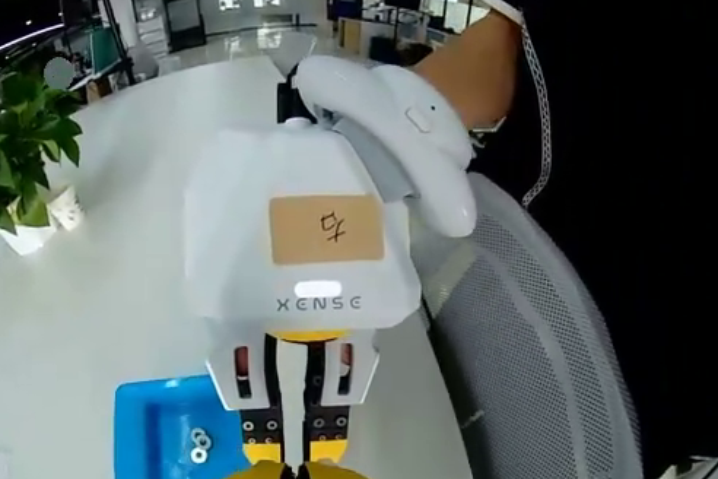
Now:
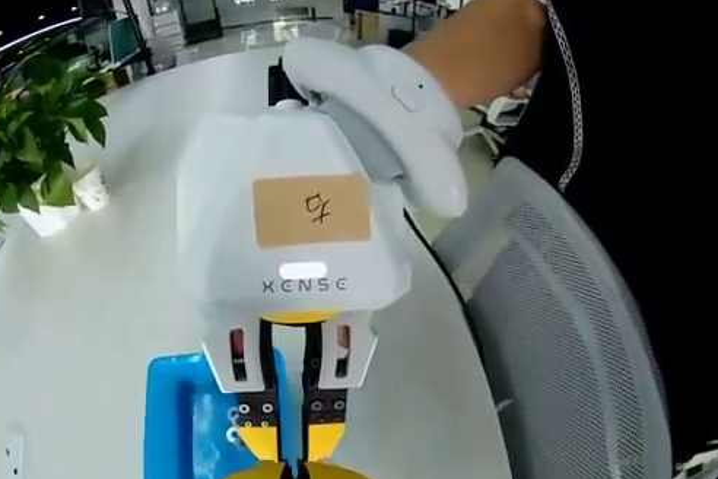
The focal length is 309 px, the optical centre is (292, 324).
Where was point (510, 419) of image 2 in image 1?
[474, 435]
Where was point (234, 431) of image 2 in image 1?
[198, 452]
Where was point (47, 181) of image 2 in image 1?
[22, 202]
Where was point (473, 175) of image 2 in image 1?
hidden
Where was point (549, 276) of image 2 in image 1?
[515, 293]
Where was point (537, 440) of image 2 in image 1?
[504, 456]
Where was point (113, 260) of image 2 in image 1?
[86, 282]
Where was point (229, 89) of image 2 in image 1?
[205, 103]
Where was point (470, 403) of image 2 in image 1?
[433, 422]
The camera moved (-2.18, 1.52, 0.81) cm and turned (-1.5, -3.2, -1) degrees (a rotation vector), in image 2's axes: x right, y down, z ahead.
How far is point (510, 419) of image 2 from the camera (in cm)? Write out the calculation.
Same point in image 1: (474, 435)
Lens distortion: too large to triangulate
Estimated depth ≈ 26.7 cm
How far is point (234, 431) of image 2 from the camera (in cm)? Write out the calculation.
Same point in image 1: (198, 452)
Lens distortion: too large to triangulate
Estimated depth ≈ 27.0 cm
